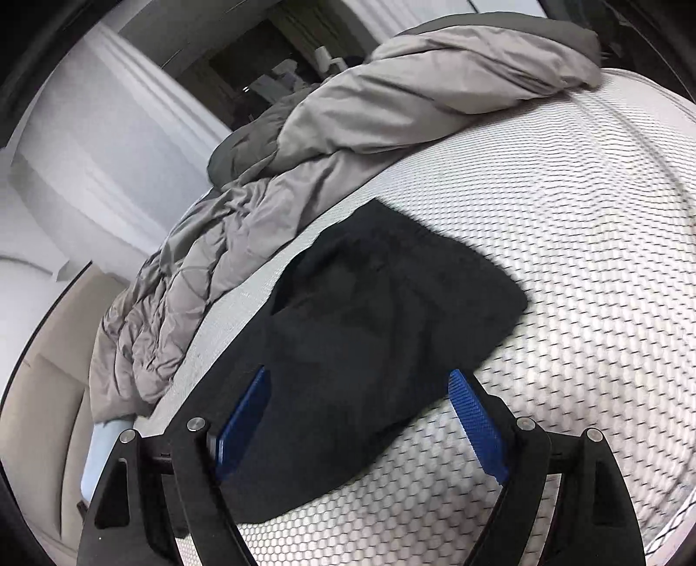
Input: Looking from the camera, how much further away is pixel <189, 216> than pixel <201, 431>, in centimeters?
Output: 61.8 cm
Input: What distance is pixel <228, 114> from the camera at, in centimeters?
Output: 241.8 cm
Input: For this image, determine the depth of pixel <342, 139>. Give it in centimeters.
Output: 42.6 cm
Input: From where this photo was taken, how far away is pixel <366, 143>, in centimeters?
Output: 41.5 cm
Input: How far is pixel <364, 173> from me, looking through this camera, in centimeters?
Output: 45.8 cm
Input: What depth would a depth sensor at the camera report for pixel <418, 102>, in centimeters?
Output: 33.0 cm
